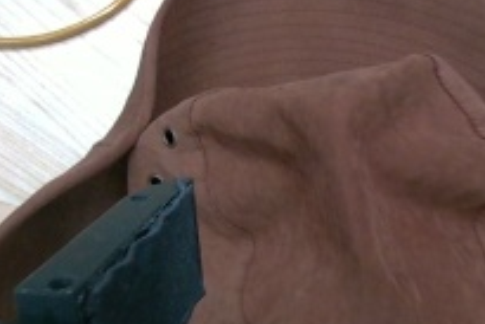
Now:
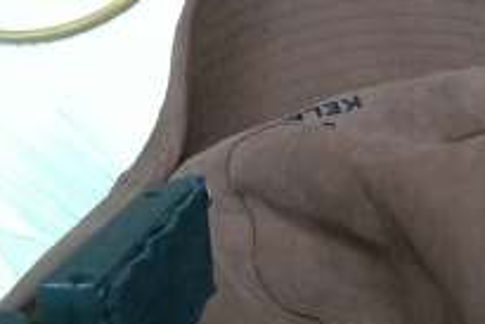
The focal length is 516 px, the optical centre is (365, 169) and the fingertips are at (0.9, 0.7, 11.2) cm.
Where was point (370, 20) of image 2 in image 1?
[292, 40]
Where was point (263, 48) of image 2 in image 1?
[210, 57]
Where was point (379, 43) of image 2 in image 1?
[299, 58]
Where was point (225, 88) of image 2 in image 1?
[178, 86]
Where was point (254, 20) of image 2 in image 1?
[204, 36]
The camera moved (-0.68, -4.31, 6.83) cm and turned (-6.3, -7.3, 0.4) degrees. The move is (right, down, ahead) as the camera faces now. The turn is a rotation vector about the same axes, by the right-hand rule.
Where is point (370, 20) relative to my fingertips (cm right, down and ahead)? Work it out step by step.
In image 1: (292, 40)
Lens distortion: small
With the camera's turn undone = (292, 40) rotated by (6.3, 7.3, -0.4) degrees = (356, -20)
Shift in y = -20 − 20 = -40 px
Pixels from centre = -20 − 169 = -189 px
Depth = (focal length × move down − pixels from centre × move ahead) ÷ shift = (516 × (-4.31) − (-189) × 6.83) ÷ (-40) = (-2223.96 − (-1290.87)) ÷ (-40) = -933.09 ÷ (-40) = 23.3 cm
Right of the camera = (x − centre x) × depth ÷ focal length = (370 − 365) × 23.3 ÷ 516 = 0.2 cm
Down from the camera = (y − centre y) × depth ÷ focal length = (20 − 169) × 23.3 ÷ 516 = -6.7 cm
Offset = (right, down, depth) − fingertips = (0.2, -6.7, 23.3) − (0.9, 0.7, 11.2) = (-0.7, -7.4, 12.1) cm
Between the fingers? no
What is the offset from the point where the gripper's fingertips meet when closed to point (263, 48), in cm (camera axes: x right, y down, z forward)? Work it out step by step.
In image 1: (210, 57)
Lens distortion: small
With the camera's turn undone = (210, 57) rotated by (6.3, 7.3, -0.4) degrees = (275, 1)
Shift in y = 1 − 48 = -47 px
Pixels from centre = 1 − 169 = -168 px
Depth = (focal length × move down − pixels from centre × move ahead) ÷ shift = (516 × (-4.31) − (-168) × 6.83) ÷ (-47) = (-2223.96 − (-1147.44)) ÷ (-47) = -1076.52 ÷ (-47) = 22.9 cm
Right of the camera = (x − centre x) × depth ÷ focal length = (263 − 365) × 22.9 ÷ 516 = -4.5 cm
Down from the camera = (y − centre y) × depth ÷ focal length = (48 − 169) × 22.9 ÷ 516 = -5.4 cm
Offset = (right, down, depth) − fingertips = (-4.5, -5.4, 22.9) − (0.9, 0.7, 11.2) = (-5.4, -6.1, 11.7) cm
Between the fingers? no
